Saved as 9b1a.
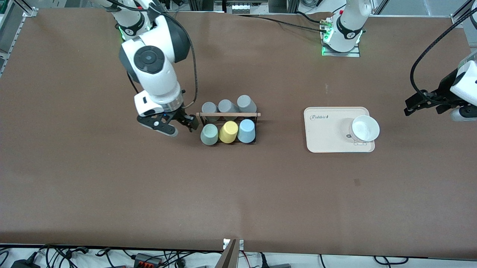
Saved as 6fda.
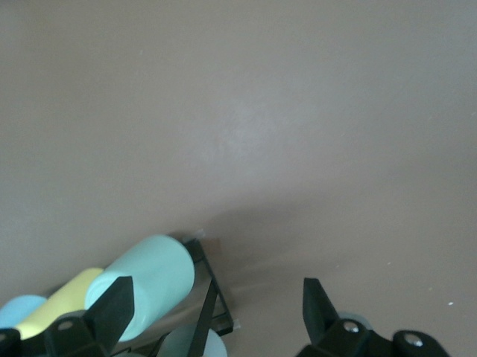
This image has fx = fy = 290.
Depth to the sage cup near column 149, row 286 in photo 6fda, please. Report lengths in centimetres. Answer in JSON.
{"answer_cm": 24.2}
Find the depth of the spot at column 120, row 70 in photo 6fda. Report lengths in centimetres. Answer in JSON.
{"answer_cm": 38.0}
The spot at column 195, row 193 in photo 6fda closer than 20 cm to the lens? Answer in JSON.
{"answer": false}
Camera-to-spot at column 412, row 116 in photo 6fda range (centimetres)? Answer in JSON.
{"answer_cm": 37.8}
